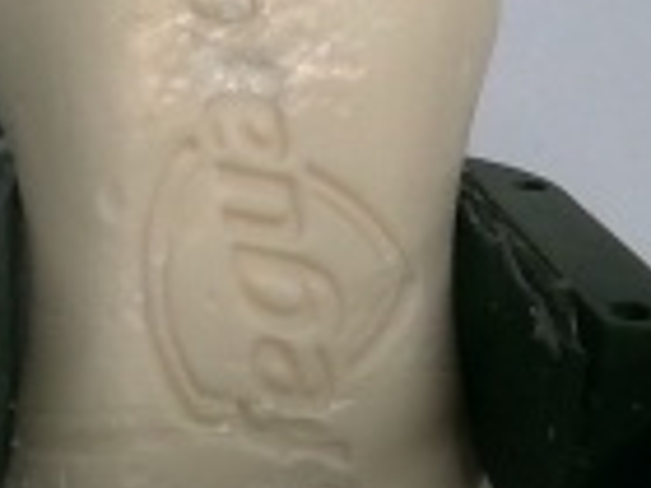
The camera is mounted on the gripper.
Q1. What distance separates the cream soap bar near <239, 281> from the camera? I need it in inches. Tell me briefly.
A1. It's roughly 3.0 in from the lens.

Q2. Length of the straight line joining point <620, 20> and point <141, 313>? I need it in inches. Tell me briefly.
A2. About 7.2 in apart.

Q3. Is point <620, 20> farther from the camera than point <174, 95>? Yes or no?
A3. Yes.

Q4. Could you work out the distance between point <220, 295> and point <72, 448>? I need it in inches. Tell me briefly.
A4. I get 0.6 in.

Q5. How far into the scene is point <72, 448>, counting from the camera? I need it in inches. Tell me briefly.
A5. It's about 2.9 in away.

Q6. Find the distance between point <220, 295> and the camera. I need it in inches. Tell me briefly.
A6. Roughly 3.0 in from the viewpoint.

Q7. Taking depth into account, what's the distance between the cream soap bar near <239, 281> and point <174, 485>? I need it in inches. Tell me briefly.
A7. I get 0.6 in.

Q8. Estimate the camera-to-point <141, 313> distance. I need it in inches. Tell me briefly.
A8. It's 3.0 in away.

